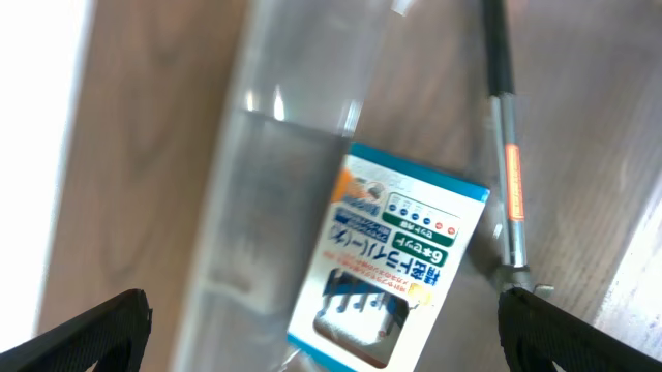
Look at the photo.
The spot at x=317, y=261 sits 20.3 centimetres from the camera.
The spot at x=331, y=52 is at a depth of 22.2 centimetres.
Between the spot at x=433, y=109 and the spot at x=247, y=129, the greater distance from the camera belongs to the spot at x=247, y=129.
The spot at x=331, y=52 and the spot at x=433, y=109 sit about 7.8 centimetres from each other.
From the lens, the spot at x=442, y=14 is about 19.5 centimetres away.
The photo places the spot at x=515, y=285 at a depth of 18.4 centimetres.
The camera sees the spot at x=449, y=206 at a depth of 17.2 centimetres.
